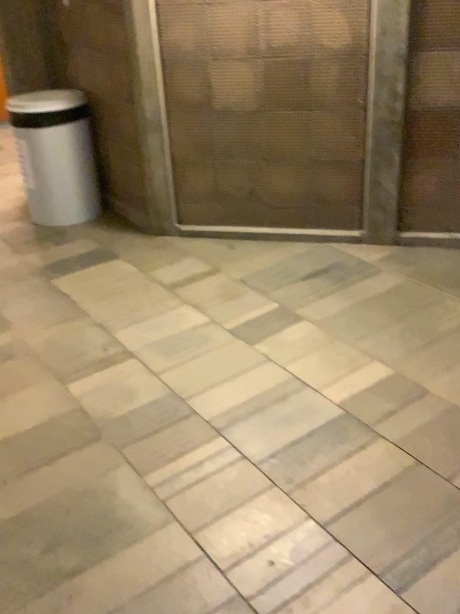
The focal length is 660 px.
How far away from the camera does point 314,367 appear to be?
98.3 inches

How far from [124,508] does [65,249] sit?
1.97 meters

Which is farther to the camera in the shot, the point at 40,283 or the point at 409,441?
the point at 40,283

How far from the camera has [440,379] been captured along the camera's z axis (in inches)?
94.0

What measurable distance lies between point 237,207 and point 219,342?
3.65 feet

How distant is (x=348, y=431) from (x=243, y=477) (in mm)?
394

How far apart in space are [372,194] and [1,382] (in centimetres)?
199

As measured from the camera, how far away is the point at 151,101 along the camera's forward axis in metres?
3.33

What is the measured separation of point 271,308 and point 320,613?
4.84 feet

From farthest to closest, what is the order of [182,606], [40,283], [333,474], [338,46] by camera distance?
[40,283], [338,46], [333,474], [182,606]

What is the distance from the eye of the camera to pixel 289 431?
7.19 feet

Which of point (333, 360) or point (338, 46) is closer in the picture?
point (333, 360)

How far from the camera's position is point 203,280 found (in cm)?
317

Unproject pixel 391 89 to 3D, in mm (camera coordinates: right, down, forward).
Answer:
(761, -1022, 3042)

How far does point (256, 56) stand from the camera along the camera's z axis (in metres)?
3.12

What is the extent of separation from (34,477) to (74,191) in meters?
2.20

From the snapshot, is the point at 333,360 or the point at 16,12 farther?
the point at 16,12

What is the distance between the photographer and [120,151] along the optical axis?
3.71 m

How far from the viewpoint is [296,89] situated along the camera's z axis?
10.4ft

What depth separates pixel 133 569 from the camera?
1.75m

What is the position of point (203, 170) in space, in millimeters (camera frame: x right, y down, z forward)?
(-141, -735, 3492)

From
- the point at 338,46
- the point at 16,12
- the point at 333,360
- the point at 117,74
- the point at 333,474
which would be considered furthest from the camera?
the point at 16,12

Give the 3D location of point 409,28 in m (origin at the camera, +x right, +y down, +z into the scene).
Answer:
(0.81, -1.26, 2.90)
